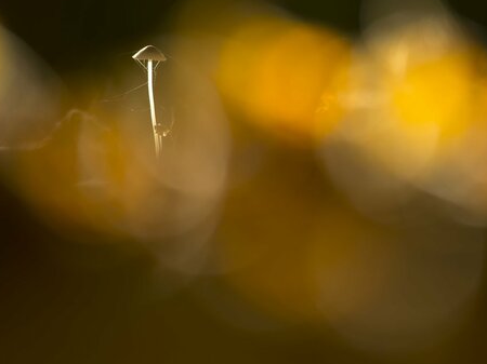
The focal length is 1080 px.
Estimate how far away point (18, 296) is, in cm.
34.7
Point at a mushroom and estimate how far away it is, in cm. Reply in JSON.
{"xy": [150, 68], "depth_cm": 34.9}
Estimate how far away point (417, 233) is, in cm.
34.7
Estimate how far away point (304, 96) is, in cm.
34.9
